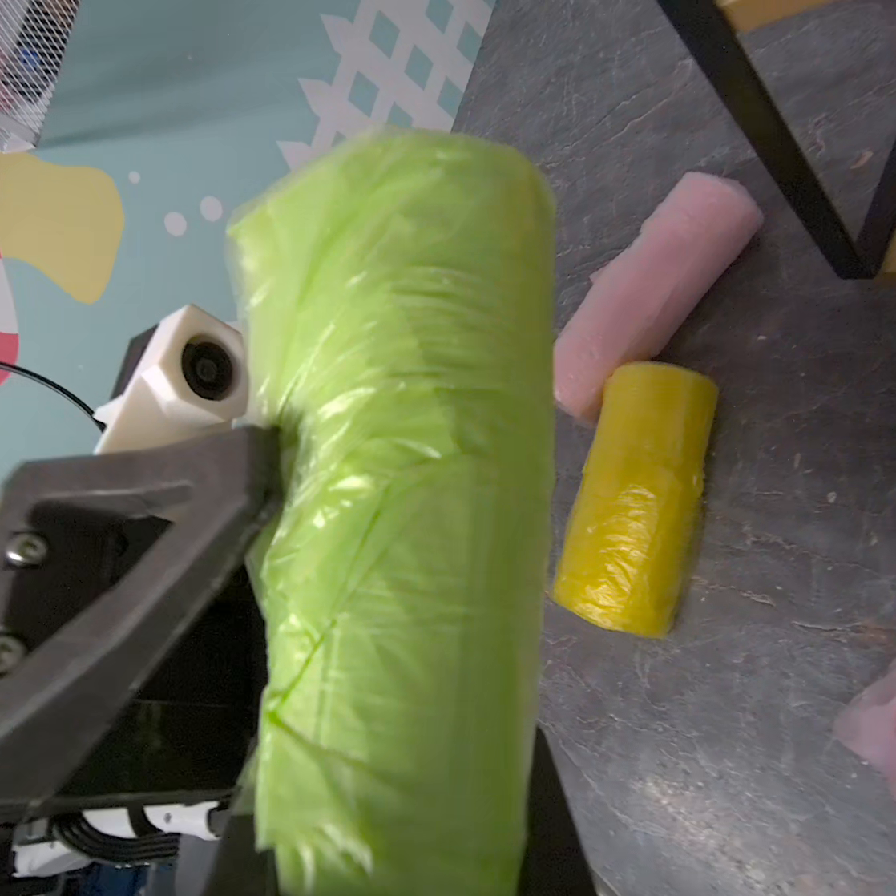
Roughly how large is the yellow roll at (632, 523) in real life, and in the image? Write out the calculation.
Real span ≈ 13.2 cm
Opposite edges: (608, 628), (670, 365)
Span in pixels = √((670 − 608)² + (628 − 365)²) = 270 px
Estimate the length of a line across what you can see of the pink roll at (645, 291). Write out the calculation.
Real span ≈ 5.3 cm
Opposite edges: (609, 262), (682, 321)
Span in pixels = √((682 − 609)² + (321 − 262)²) = 94 px
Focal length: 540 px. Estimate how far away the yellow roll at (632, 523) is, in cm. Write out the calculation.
Distance from the camera = focal length × real span ÷ span in pixels = 540 × 13.2 ÷ 270 = 26.4 cm
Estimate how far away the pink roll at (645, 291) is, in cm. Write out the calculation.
Distance from the camera = focal length × real span ÷ span in pixels = 540 × 5.3 ÷ 94 = 30.4 cm
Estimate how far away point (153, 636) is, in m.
0.10
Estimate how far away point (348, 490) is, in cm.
7.1
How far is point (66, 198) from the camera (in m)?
0.46
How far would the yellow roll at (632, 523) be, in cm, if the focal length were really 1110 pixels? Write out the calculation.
Distance from the camera = focal length × real span ÷ span in pixels = 1110 × 13.2 ÷ 270 = 54.3 cm
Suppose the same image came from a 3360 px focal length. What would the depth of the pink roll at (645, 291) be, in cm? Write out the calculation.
Distance from the camera = focal length × real span ÷ span in pixels = 3360 × 5.3 ÷ 94 = 189.4 cm
